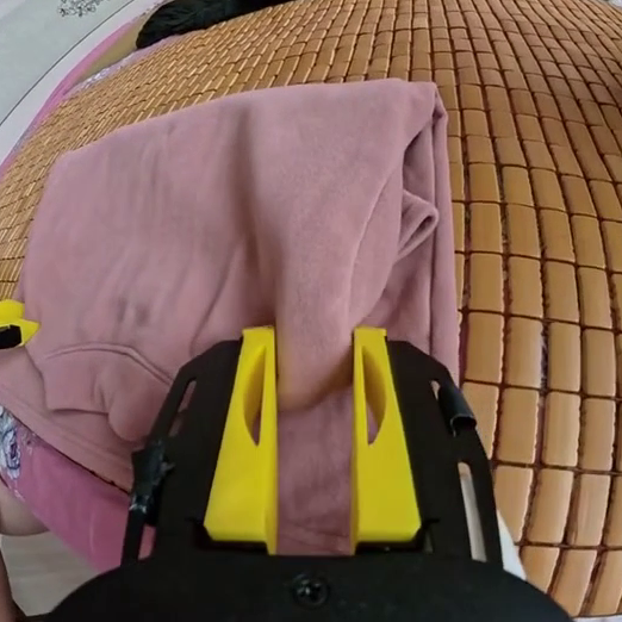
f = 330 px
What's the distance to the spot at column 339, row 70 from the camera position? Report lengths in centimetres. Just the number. 35.3
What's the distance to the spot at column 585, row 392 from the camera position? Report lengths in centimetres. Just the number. 15.0
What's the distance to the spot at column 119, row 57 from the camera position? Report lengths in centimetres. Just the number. 85.6
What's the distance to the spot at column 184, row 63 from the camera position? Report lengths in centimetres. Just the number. 54.9
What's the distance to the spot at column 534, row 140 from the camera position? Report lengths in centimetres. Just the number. 23.0
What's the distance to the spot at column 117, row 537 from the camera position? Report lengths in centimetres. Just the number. 20.0
